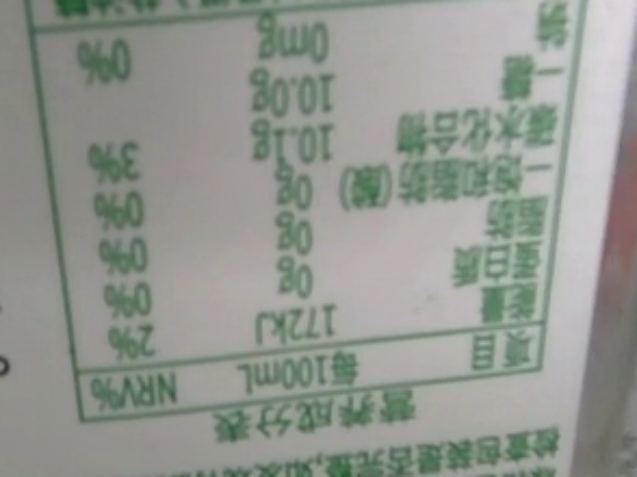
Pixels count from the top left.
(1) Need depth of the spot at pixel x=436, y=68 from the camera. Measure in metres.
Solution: The camera is 0.054 m from the spot at pixel x=436, y=68.
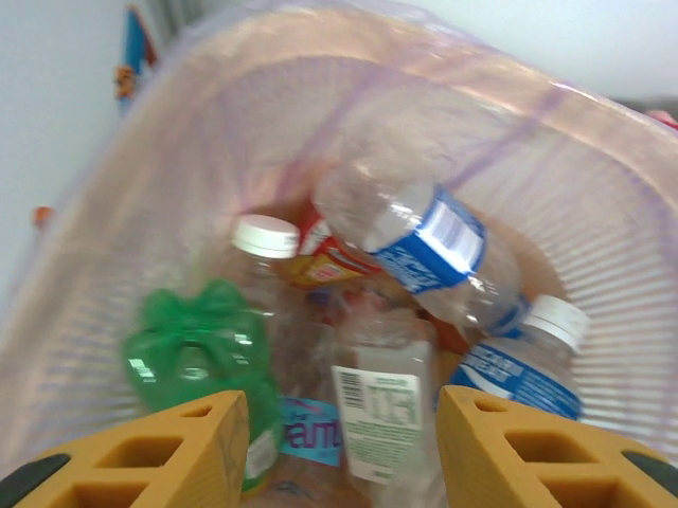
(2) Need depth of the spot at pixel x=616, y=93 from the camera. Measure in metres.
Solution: The camera is 0.544 m from the spot at pixel x=616, y=93.
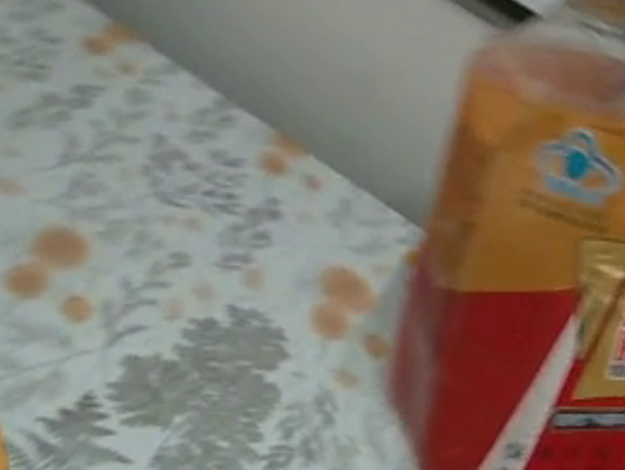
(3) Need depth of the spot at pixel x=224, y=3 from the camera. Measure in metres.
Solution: The camera is 0.980 m from the spot at pixel x=224, y=3.
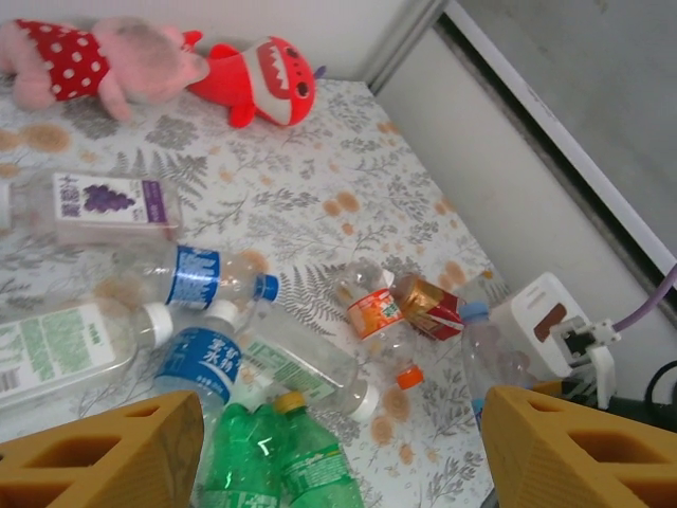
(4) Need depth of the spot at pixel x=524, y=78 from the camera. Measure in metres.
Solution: The camera is 0.771 m from the spot at pixel x=524, y=78.
